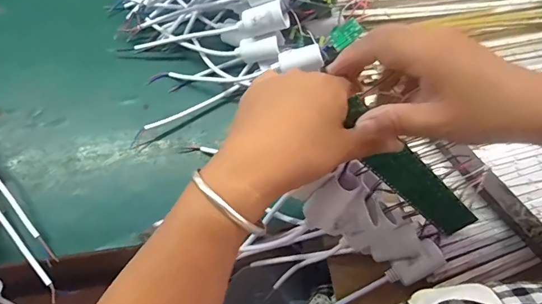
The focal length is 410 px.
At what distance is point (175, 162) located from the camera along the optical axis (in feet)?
1.472

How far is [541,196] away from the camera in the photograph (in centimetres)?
38.8

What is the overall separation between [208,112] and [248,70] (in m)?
0.066

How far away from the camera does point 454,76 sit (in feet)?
0.775

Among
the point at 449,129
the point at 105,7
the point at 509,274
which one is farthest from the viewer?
the point at 105,7

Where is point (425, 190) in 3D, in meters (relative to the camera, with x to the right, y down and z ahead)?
(0.132, 0.033, 0.341)

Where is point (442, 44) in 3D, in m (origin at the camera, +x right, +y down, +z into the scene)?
(0.106, -0.066, 0.245)

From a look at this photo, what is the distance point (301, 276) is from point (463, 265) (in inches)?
7.98

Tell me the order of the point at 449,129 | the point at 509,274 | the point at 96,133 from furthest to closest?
the point at 96,133, the point at 509,274, the point at 449,129

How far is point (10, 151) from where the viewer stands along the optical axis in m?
0.467

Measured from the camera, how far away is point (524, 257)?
0.372m

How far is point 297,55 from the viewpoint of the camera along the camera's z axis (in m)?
0.417

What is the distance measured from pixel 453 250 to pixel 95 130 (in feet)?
1.312

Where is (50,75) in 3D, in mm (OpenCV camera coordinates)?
(-260, -90, 497)

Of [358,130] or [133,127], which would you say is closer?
[358,130]

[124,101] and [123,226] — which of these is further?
[124,101]

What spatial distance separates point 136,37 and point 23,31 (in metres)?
0.148

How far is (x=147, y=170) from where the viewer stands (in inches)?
17.67

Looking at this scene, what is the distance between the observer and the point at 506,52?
438 mm

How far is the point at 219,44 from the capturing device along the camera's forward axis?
0.484 meters

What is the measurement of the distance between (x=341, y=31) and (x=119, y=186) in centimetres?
28.9

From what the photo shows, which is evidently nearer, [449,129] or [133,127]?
[449,129]

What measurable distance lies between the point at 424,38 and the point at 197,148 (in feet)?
0.901
